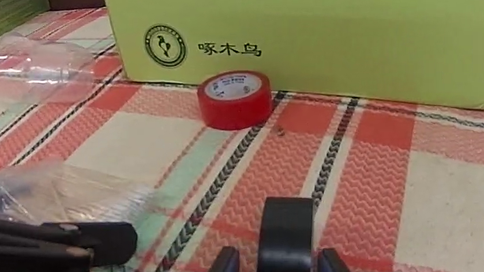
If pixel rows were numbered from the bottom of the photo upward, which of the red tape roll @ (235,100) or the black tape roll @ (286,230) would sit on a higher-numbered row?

the red tape roll

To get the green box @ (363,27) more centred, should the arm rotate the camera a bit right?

yes

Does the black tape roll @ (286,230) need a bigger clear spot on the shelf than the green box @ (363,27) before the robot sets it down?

no

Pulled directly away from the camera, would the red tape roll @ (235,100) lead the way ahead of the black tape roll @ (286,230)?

yes

